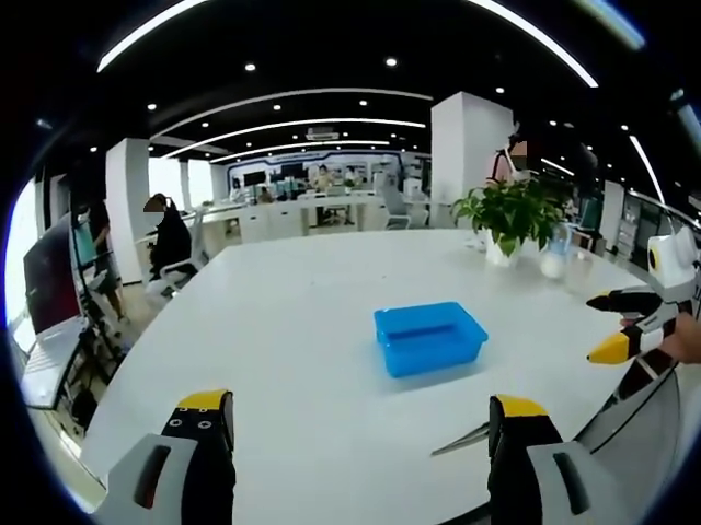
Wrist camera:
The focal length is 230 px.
Query: Between the container at (428, 337) and pixel (307, 175), how far is it?
Options: 18 feet | 37 feet
Result: 18 feet
Query: What's the distance to pixel (360, 209) from the camera position?
Options: 10 feet | 17 feet | 6 feet
Result: 10 feet
Query: Of pixel (234, 429) and the container at (428, 337), which sits deeper in the scene?
Options: pixel (234, 429) | the container at (428, 337)
Result: the container at (428, 337)
Query: what depth is pixel (317, 228) at
Options: 15 feet | 33 feet
Result: 15 feet
Query: Quick one: depth of pixel (418, 181)?
Options: 6 feet | 11 feet
Result: 11 feet
Query: Estimate the camera's range to pixel (242, 280).
Options: 2 feet | 5 feet | 1 foot
Result: 2 feet
Query: Depth to pixel (310, 241), please.
Options: 7 feet | 3 feet
Result: 3 feet
